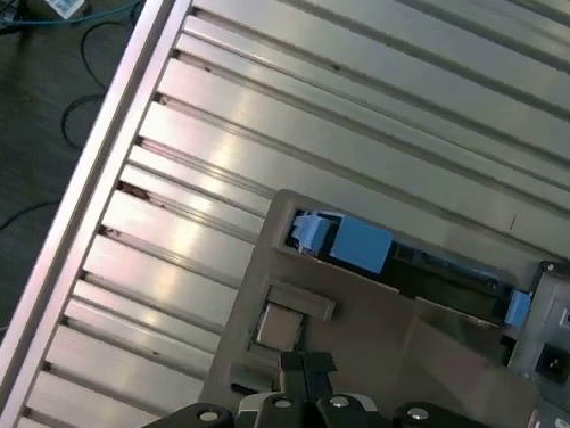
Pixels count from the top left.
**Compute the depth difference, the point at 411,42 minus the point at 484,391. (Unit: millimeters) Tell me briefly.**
By about 145 mm.

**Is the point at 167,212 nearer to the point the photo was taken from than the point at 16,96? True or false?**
true

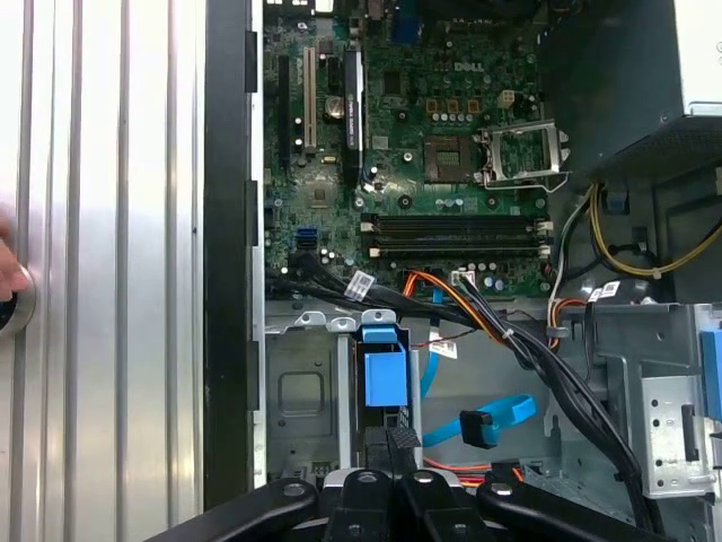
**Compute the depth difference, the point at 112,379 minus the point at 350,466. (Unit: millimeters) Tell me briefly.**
By about 143 mm.

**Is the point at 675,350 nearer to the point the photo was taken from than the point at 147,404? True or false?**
true

